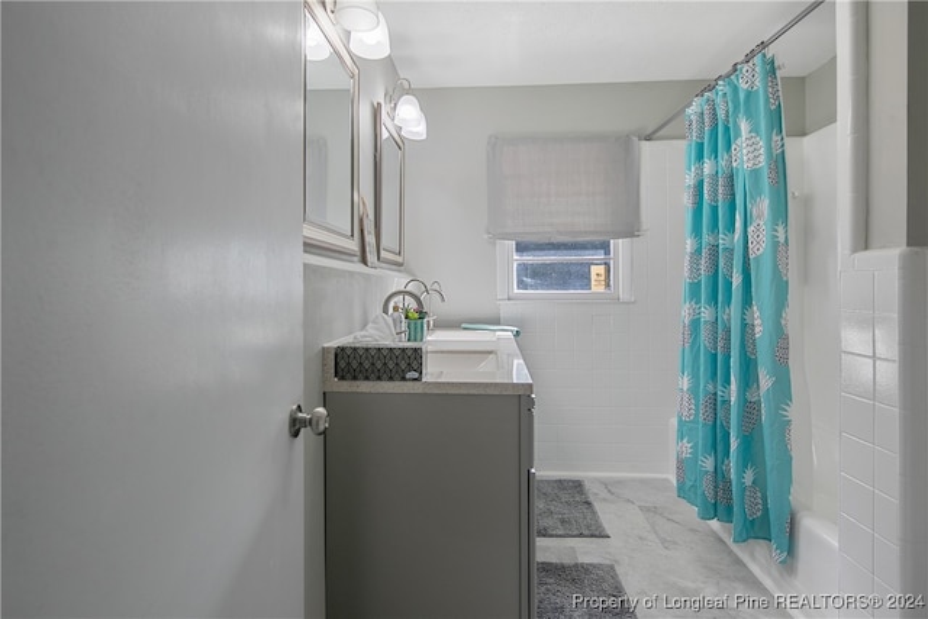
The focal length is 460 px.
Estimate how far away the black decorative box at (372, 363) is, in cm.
137.8
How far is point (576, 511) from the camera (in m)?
2.387
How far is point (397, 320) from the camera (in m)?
1.972
